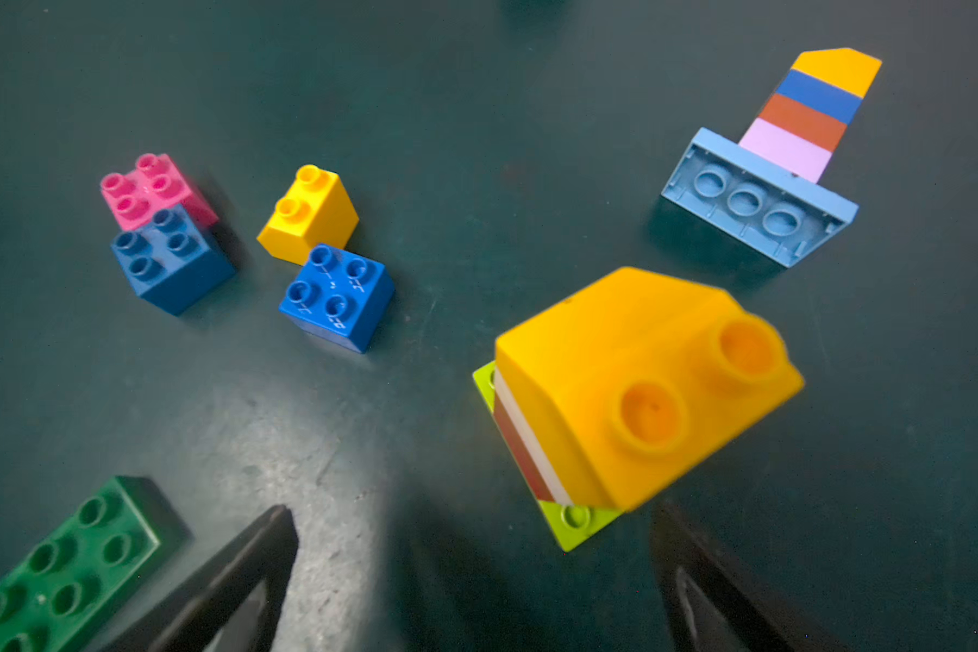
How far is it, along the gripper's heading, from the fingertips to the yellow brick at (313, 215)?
9.2 cm more.
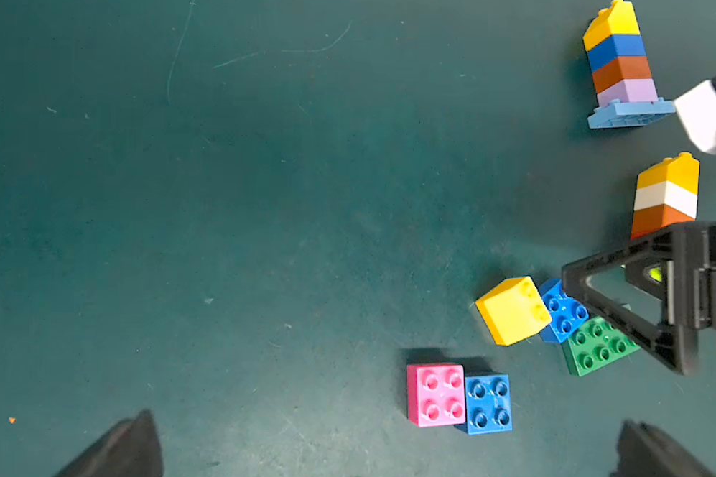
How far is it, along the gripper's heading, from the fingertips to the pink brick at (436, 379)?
15.3 cm more.
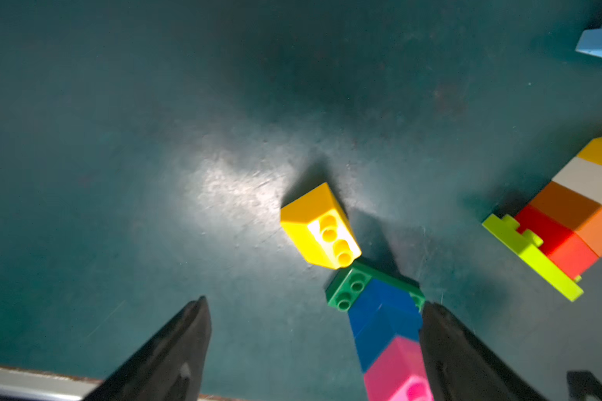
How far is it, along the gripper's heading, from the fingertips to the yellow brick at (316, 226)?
4.0 cm more.
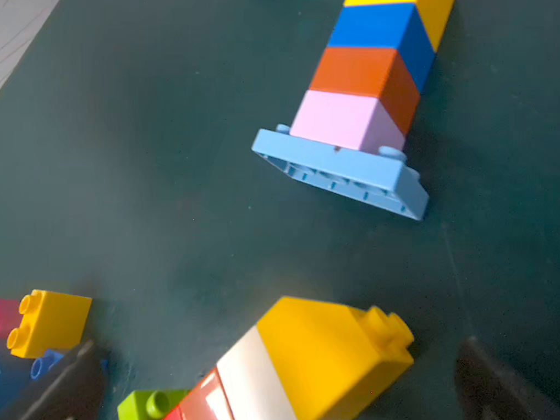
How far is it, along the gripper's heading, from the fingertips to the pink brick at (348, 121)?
6.5 cm more.
